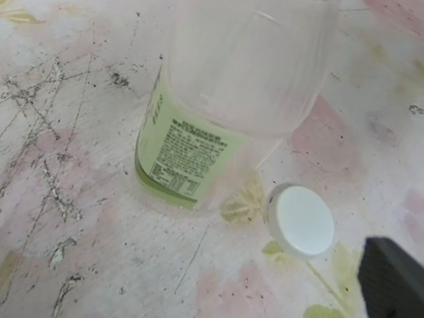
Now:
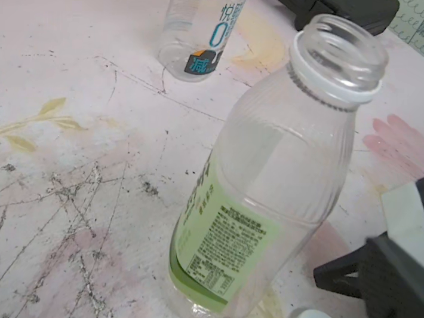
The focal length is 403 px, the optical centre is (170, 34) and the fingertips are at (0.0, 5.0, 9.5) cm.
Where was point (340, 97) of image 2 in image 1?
out of view
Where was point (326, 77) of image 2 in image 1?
out of view
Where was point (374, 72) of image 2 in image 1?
out of view
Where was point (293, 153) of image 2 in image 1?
[255, 59]
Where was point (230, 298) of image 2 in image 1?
[201, 195]
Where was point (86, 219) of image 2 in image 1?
[48, 121]
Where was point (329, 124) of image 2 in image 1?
[301, 19]
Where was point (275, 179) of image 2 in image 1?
[233, 89]
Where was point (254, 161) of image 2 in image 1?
[208, 68]
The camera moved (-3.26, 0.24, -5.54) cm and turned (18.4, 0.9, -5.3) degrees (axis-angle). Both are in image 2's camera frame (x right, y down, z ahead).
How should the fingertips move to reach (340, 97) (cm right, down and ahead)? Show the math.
In image 1: out of view, so can't triangulate
Depth ≈ 16.7 cm
Right of the camera = (x − centre x) × depth ÷ focal length = (340 − 170) × 16.7 ÷ 403 = 7.0 cm
Down from the camera = (y − centre y) × depth ÷ focal length = (97 − 34) × 16.7 ÷ 403 = 2.6 cm
From the fingertips = (right, down, depth) − fingertips = (7.0, 2.6, 16.7) − (0.0, 5.0, 9.5) = (7.0, -2.4, 7.2) cm
Between the fingers? no
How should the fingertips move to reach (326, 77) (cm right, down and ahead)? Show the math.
In image 1: out of view, so can't triangulate
Depth ≈ 16.8 cm
Right of the camera = (x − centre x) × depth ÷ focal length = (326 − 170) × 16.8 ÷ 403 = 6.5 cm
Down from the camera = (y − centre y) × depth ÷ focal length = (77 − 34) × 16.8 ÷ 403 = 1.8 cm
From the fingertips = (right, down, depth) − fingertips = (6.5, 1.8, 16.8) − (0.0, 5.0, 9.5) = (6.5, -3.2, 7.3) cm
Between the fingers? no
